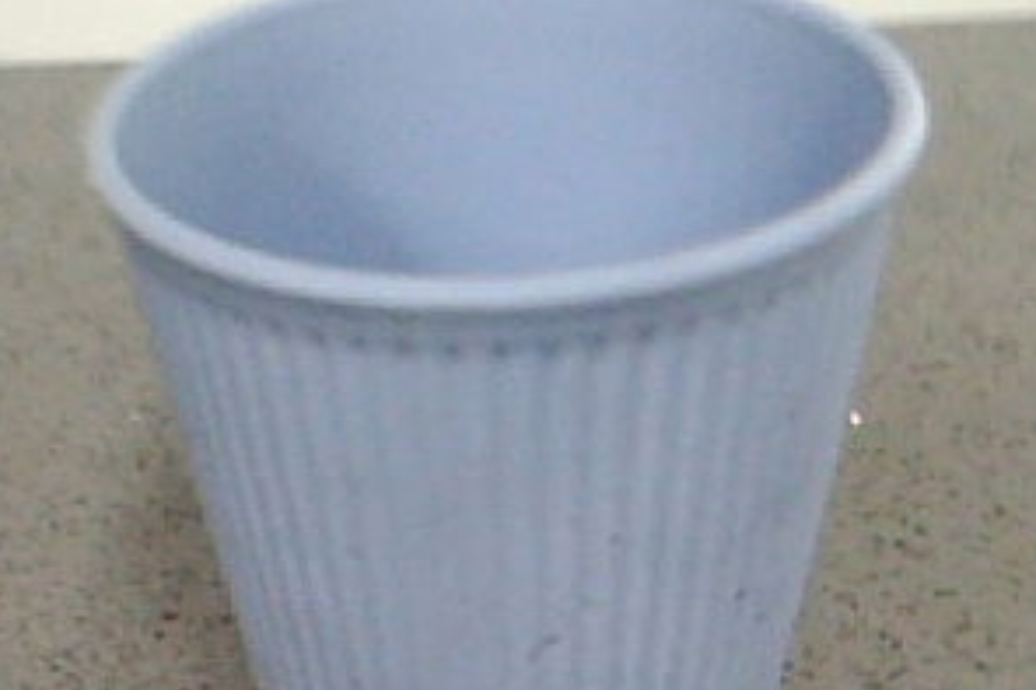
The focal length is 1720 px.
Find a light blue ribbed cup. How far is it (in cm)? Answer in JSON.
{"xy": [509, 246], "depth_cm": 21.3}
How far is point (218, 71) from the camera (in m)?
0.192
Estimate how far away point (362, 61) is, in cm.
20.1
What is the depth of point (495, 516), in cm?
15.0
